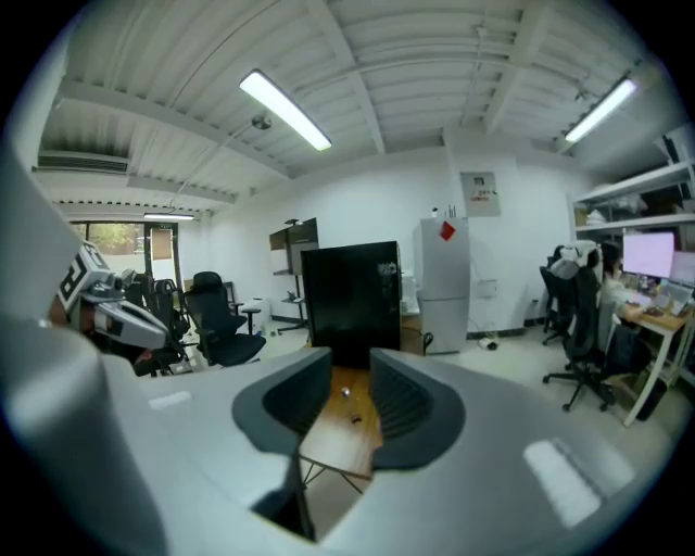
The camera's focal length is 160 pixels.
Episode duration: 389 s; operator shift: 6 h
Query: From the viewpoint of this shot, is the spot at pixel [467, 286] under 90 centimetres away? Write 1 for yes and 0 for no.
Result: 0
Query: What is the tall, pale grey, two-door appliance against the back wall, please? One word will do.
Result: Fridge
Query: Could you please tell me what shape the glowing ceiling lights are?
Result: The ceiling lights are long, narrow rectangles.
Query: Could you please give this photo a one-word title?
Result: Workspace
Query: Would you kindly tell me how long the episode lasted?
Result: The episode lasted 389 s.
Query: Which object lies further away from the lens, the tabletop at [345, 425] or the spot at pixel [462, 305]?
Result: spot at pixel [462, 305]
